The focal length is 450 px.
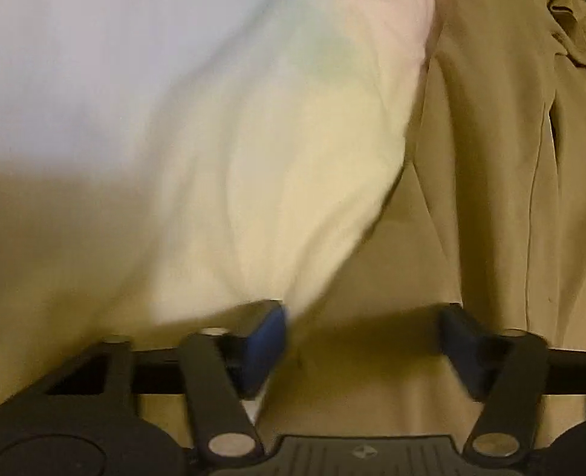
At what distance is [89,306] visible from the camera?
0.386 feet

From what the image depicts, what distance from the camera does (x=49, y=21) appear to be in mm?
112

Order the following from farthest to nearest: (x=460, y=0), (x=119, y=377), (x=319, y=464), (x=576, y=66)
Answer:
(x=576, y=66)
(x=460, y=0)
(x=119, y=377)
(x=319, y=464)

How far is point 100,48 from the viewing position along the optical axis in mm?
122

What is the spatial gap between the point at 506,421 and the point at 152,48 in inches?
5.58

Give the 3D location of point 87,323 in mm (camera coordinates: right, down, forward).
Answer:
(-59, 25, 117)

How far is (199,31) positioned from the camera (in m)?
0.148

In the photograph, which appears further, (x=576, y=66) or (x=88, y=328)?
(x=576, y=66)

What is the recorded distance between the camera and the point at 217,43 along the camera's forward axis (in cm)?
15.3

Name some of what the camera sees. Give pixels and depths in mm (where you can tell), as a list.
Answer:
- pastel duvet [132, 14]: 130 mm
- tan trousers [507, 159]

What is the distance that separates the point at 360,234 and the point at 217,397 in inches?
4.54

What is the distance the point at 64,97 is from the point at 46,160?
1.9cm

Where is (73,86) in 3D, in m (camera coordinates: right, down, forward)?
(-0.067, -0.042, 0.116)

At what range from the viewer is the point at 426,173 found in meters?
0.198

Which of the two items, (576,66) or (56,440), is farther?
(576,66)

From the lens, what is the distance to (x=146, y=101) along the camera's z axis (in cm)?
13.1

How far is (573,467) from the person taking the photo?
4.8 centimetres
